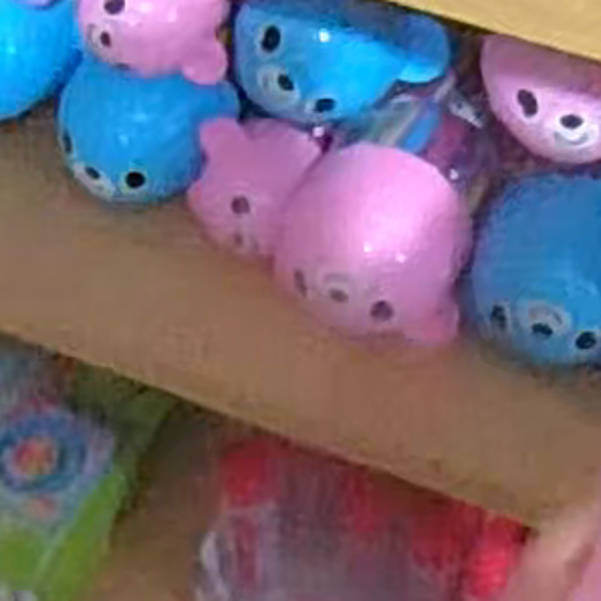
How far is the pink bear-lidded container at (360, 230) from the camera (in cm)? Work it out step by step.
Edges: (367, 141), (367, 338)
Real size: about 8.5 cm
Size in the image = 338 - 141 = 197 px
Focal length: about 1410 px
Depth = focal length * real size / size in the image = 1410 * 8.5 / 197 = 60.8 cm
